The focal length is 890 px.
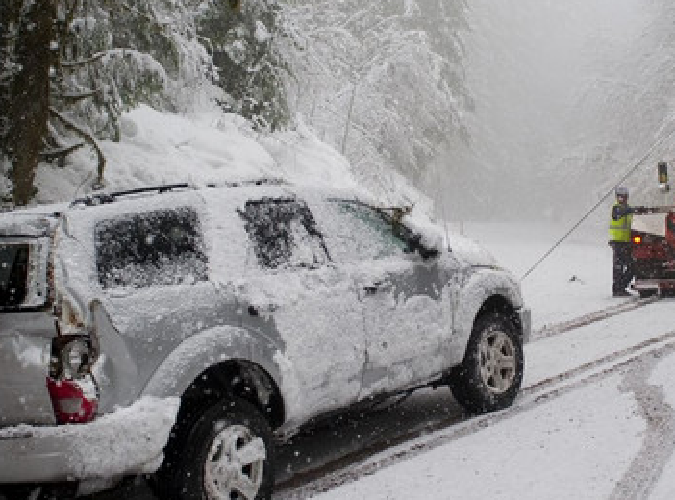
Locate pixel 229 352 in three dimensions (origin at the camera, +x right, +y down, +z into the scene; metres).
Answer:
(-0.57, 0.54, 4.85)

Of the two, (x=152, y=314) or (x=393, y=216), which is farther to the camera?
(x=393, y=216)

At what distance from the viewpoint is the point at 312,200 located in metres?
5.89

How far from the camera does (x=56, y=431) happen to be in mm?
4225

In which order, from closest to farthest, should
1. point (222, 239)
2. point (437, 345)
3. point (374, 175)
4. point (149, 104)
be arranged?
point (222, 239) < point (437, 345) < point (149, 104) < point (374, 175)

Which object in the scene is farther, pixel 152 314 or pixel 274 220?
pixel 274 220

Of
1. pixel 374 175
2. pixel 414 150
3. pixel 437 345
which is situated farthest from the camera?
pixel 414 150

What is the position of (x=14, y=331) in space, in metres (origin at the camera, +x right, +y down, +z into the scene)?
(-1.52, 0.38, 4.32)

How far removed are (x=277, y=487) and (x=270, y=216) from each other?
1.62 m

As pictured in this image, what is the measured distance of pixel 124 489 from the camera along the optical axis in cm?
581

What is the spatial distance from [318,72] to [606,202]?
21.9 meters

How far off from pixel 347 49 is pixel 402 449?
21.6 m

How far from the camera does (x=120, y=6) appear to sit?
11.6m

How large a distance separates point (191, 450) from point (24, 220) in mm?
1449

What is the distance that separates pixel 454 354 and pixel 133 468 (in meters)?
2.83

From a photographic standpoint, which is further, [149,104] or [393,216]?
[149,104]

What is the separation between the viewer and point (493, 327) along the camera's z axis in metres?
6.93

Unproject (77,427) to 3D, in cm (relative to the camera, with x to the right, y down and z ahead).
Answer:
(-119, 81, 423)

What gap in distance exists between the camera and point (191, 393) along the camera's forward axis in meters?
4.83

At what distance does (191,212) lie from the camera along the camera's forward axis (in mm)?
5133

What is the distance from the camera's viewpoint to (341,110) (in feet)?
86.6

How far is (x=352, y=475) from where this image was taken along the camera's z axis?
5459 mm

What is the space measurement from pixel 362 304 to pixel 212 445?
4.75 ft
